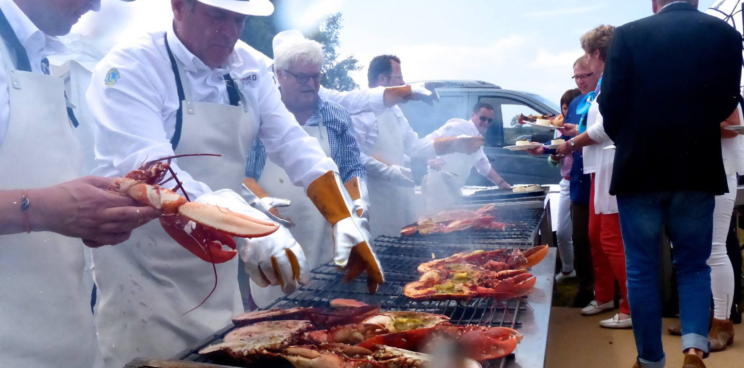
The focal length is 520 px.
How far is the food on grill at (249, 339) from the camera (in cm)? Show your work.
Edge pixels: (199, 353), (314, 327)
Real size ≈ 38.9 cm
Apparent size = √((314 - 199)² + (353 - 327)²) = 118 px
Distance = focal length · real size / apparent size = 520 · 38.9 / 118 = 171.4 cm
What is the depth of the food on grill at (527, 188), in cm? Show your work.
Edge pixels: (512, 190), (541, 187)
Real size ≈ 34.7 cm
Apparent size = √((541 - 512)² + (190 - 187)²) = 29 px
Distance = focal length · real size / apparent size = 520 · 34.7 / 29 = 622.2 cm
